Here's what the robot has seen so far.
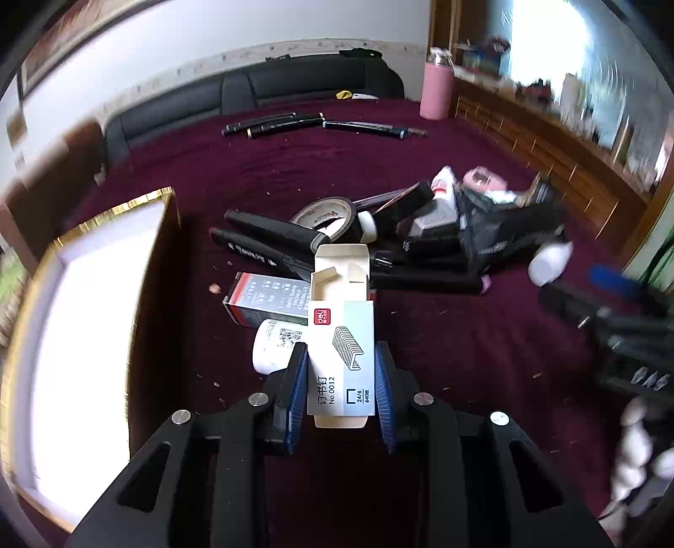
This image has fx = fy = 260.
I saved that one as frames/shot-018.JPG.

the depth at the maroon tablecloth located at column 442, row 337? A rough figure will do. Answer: 167 mm
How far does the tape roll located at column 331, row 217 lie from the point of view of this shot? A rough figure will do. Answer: 190 mm
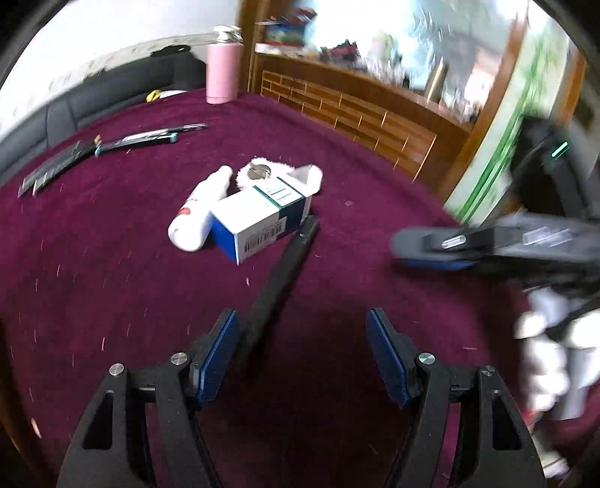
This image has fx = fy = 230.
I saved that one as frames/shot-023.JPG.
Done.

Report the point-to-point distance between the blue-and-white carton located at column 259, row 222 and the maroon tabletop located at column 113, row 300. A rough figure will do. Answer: 128 mm
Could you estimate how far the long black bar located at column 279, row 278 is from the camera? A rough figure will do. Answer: 160 mm
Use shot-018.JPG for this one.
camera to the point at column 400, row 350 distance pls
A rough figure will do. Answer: 162 mm
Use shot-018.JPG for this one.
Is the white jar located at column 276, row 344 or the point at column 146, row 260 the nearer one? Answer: the white jar located at column 276, row 344
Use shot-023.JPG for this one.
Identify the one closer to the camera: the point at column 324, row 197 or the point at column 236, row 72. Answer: the point at column 324, row 197
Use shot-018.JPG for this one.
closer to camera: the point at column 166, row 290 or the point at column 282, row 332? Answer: the point at column 282, row 332
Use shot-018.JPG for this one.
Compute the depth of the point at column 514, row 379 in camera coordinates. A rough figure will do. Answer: 144 mm
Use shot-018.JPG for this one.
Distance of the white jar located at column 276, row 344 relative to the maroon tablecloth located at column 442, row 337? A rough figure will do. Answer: 111 mm
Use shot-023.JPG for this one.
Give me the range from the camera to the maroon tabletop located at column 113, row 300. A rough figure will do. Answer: 126 mm
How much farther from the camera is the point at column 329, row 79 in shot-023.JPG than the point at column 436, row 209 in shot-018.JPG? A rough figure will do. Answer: 528 mm
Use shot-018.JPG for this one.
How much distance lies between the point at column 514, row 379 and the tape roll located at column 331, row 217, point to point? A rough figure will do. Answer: 182 mm
